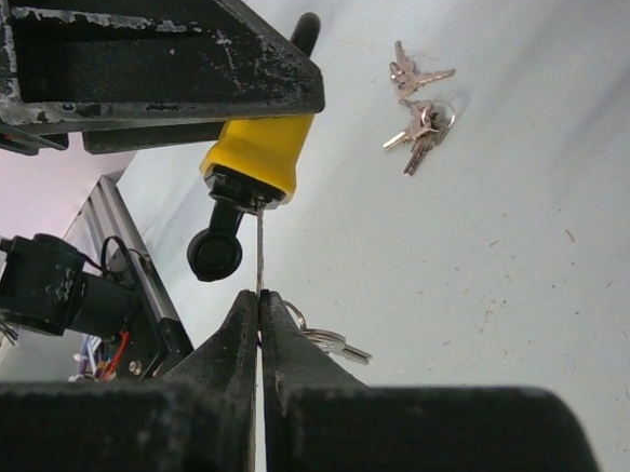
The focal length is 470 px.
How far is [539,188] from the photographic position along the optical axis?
0.888 feet

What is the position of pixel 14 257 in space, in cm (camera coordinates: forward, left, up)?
(38.7, 26.9, -1.9)

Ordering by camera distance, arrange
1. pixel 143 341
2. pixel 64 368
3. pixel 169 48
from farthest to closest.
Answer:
pixel 64 368 > pixel 143 341 > pixel 169 48

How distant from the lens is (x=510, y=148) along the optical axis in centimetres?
29.1

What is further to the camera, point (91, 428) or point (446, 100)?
point (446, 100)

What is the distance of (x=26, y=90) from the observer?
0.10 meters

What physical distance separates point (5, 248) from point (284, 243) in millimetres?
250

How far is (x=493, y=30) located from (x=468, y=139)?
0.08m

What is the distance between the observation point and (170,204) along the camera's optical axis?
54.0cm

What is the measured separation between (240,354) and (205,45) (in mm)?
80

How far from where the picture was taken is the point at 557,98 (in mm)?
285

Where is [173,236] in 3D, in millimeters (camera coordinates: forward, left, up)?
(508, 159, 0)

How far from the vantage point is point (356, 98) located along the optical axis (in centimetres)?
39.7

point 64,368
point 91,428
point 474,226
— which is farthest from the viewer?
point 64,368

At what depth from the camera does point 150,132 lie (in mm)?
163

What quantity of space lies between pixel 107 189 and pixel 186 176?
8.63 inches

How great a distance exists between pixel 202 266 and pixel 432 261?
162 millimetres

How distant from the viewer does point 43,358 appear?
60.6cm

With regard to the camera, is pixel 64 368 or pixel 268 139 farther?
pixel 64 368

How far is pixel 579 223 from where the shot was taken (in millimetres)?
251

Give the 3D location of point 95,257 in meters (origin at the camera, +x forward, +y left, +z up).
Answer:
(0.616, 0.305, -0.030)

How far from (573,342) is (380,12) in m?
0.32
